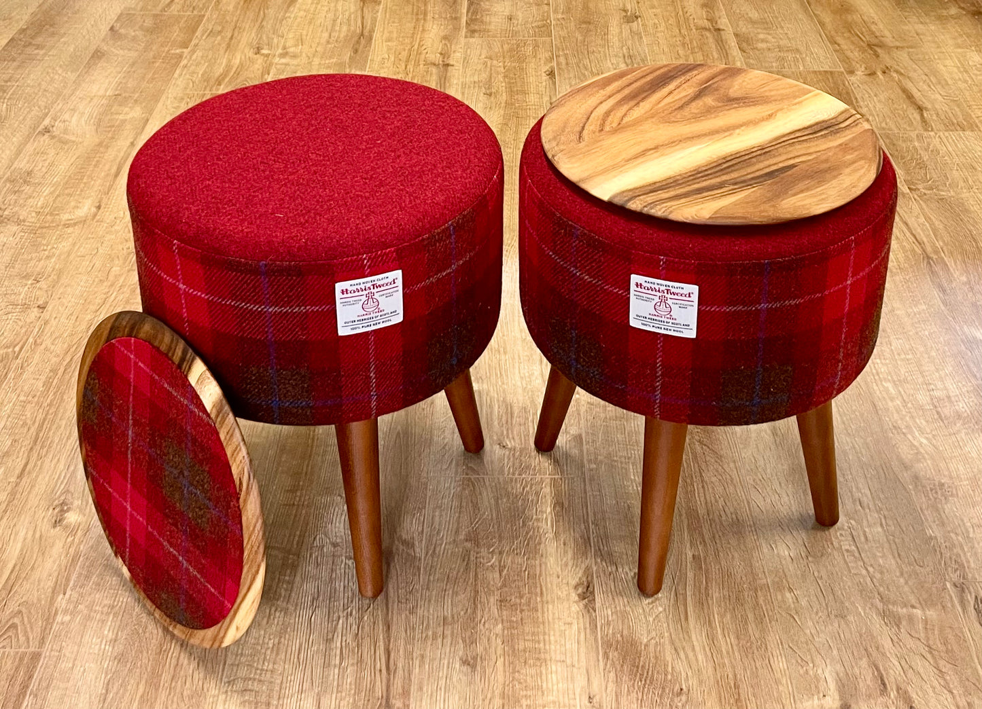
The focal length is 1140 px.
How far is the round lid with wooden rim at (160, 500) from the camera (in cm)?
120.0
